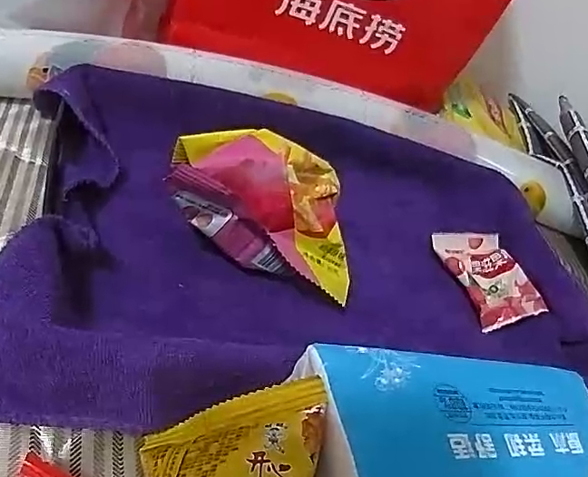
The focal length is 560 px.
Let me know the depth of the point at (425, 411). Give it in centimetres.
Answer:
17.6 centimeters or so.
Compute the norm of the vector from the point at (323, 318) to the point at (157, 51). Give it in centimetres.
Answer:
My estimate is 19.7 centimeters.
how much deeper in the frame is the point at (157, 51) than the point at (6, 221)
Give it in centimetres.
Answer:
Roughly 8.7 centimeters farther from the camera.
What is the depth value of the point at (351, 415)? Give it in centimetres.
Answer:
Around 16.5 centimeters.
Which of these two is further from the camera: the point at (426, 398), the point at (182, 53)?
Answer:
Looks like the point at (182, 53).
How far does the point at (182, 53) sit from the point at (425, 411)? Give it in centimetres.
Answer:
26.5 centimeters
For this image, determine the depth of the point at (323, 318). Give it in centimetres.
Answer:
About 27.1 centimeters.
